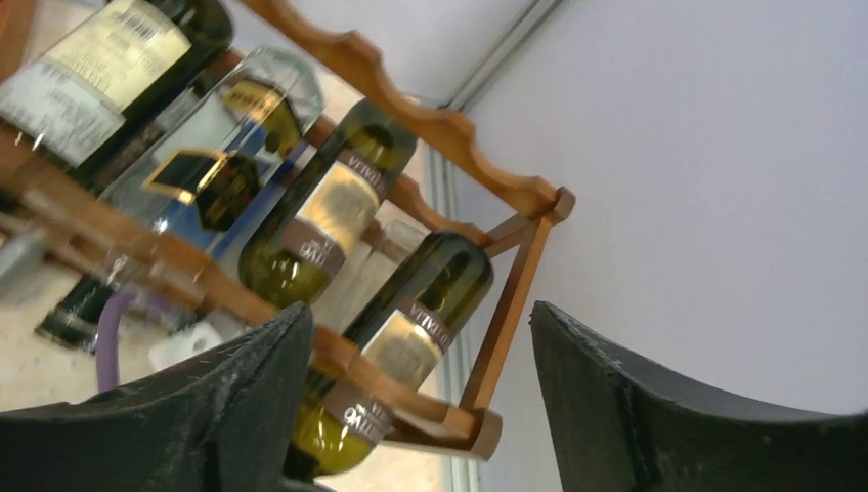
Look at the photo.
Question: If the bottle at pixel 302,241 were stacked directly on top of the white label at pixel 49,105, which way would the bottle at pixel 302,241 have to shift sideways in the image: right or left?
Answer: left

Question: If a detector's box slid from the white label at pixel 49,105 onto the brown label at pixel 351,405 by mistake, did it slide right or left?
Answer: right

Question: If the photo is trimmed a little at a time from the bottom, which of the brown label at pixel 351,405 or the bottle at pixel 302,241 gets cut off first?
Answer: the brown label

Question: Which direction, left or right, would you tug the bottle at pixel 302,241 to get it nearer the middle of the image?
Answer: right

